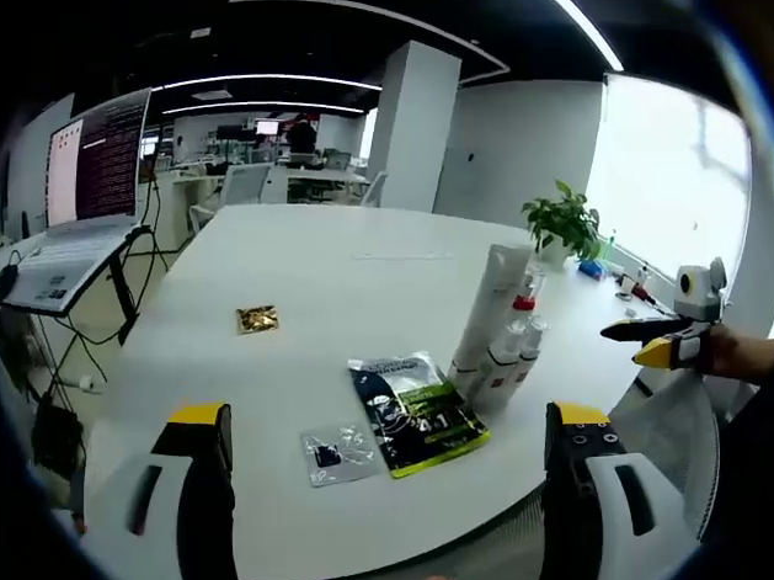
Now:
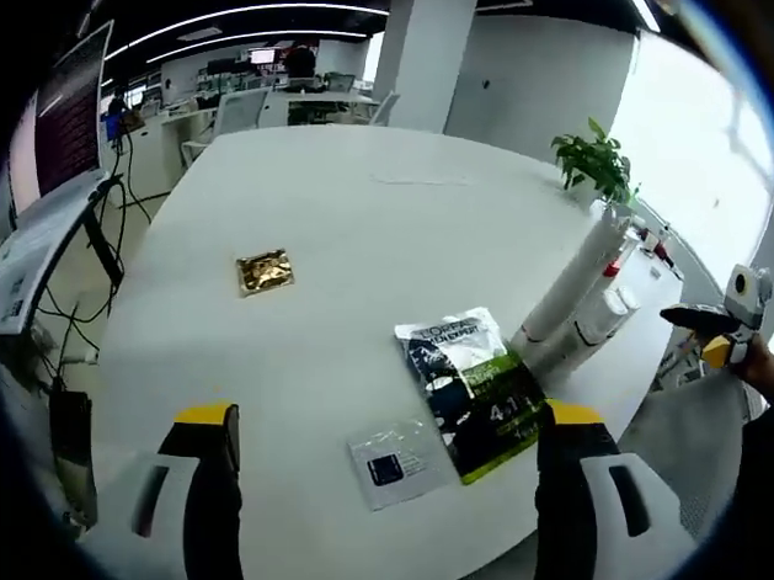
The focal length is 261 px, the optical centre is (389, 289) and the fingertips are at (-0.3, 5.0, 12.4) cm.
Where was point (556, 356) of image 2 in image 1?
[479, 380]
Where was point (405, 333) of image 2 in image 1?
[356, 365]
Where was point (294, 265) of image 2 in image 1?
[280, 318]
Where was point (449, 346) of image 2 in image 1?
[391, 376]
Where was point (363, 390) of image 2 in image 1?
[320, 402]
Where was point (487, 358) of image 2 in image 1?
[423, 386]
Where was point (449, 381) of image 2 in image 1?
[387, 400]
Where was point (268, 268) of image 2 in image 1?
[260, 317]
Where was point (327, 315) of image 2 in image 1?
[301, 352]
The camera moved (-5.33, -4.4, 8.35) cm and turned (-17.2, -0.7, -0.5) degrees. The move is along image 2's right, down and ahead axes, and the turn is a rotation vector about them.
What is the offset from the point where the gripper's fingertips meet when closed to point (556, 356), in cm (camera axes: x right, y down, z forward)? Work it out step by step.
Match in image 1: (479, 380)
Lens distortion: too large to triangulate
Depth ≈ 20.3 cm
Right of the camera ≈ 15.7 cm
Down from the camera ≈ 6.3 cm
From the fingertips = (right, down, depth) − fingertips = (15.7, 6.3, 20.3) − (-0.3, 5.0, 12.4) = (16.0, 1.3, 7.9) cm
Would closing now pinch that exact spot? no
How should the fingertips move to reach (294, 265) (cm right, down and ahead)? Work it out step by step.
Match in image 1: (280, 318)
Lens distortion: too large to triangulate
Depth ≈ 29.2 cm
Right of the camera ≈ -11.2 cm
Down from the camera ≈ -2.8 cm
From the fingertips = (right, down, depth) − fingertips = (-11.2, -2.8, 29.2) − (-0.3, 5.0, 12.4) = (-10.9, -7.8, 16.8) cm
Would closing now pinch that exact spot? no
